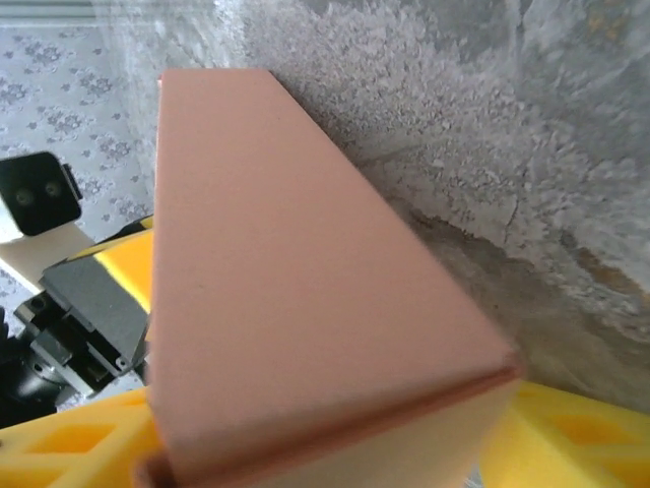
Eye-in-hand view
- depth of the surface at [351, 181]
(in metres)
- Around 0.092 metres.
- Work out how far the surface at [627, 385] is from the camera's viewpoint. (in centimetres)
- Around 7.0 centimetres.
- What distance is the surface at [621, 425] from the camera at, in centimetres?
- Around 6.6 centimetres.
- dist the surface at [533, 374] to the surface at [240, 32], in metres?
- Around 0.171 metres.
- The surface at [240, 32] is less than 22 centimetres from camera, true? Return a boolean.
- True
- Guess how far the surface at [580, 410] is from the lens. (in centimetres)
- Around 7.1 centimetres.
